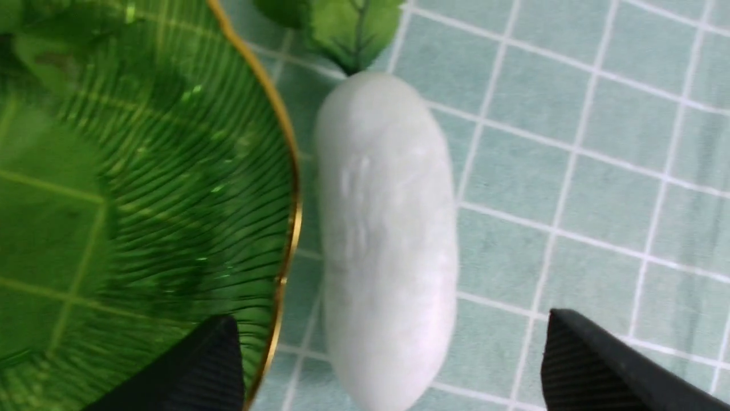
<question>How far from the camera would you say the point at 130,166 is, in metres? Number only.</question>
<answer>0.211</answer>
<question>What's the range from the camera to the point at 406,367, in metres? Number only.</question>
<answer>0.176</answer>
<question>Between the point at 313,186 and the point at 425,351, what's closest to the camera?</question>
<answer>point at 425,351</answer>
<question>Depth reading at the point at 349,275, in metres? Number only.</question>
<answer>0.178</answer>
<question>Estimate the camera's range to the point at 303,393. Answer in metres. Number only.</question>
<answer>0.212</answer>
<question>Straight-line distance, the point at 130,166 to the point at 303,393, in metres? Number only.</question>
<answer>0.116</answer>
<question>How far off is the point at 313,186 from the point at 195,265, in metres? Number only.</question>
<answer>0.058</answer>
